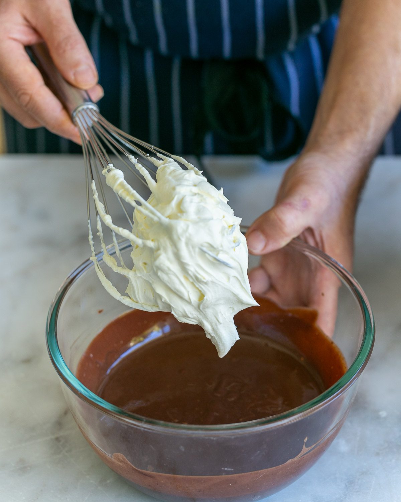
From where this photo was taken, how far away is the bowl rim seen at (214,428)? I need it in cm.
50.9 cm
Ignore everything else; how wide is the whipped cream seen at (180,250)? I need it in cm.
9.4 cm
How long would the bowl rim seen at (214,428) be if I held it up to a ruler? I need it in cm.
20.1 cm
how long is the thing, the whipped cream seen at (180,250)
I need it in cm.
13.5 cm
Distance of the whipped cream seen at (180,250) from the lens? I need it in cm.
53.3 cm
